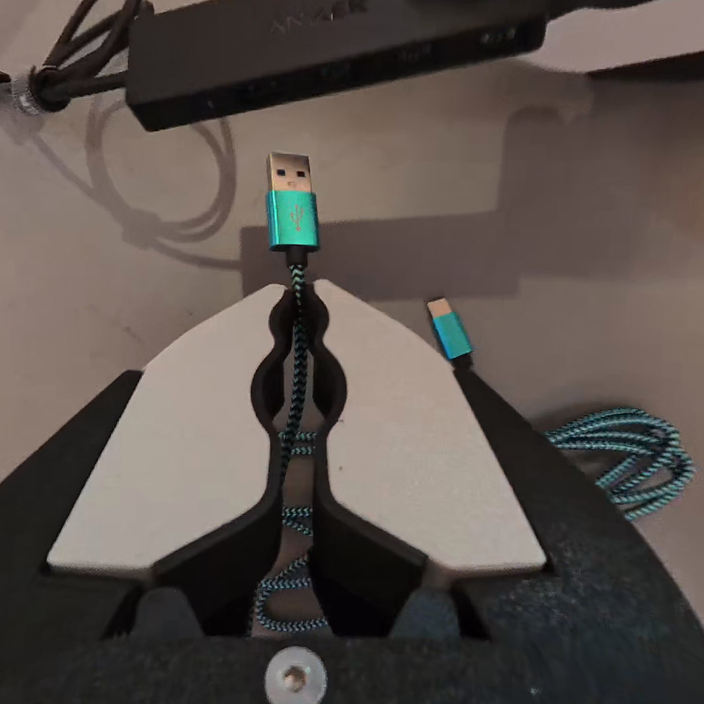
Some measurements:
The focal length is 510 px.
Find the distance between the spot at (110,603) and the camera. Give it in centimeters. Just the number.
5.8
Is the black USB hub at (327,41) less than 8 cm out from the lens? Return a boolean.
False
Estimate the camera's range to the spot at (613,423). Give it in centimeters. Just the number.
19.7
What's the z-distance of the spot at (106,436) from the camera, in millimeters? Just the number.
78
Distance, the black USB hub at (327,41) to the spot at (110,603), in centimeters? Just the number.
12.6
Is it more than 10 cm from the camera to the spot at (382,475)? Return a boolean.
False
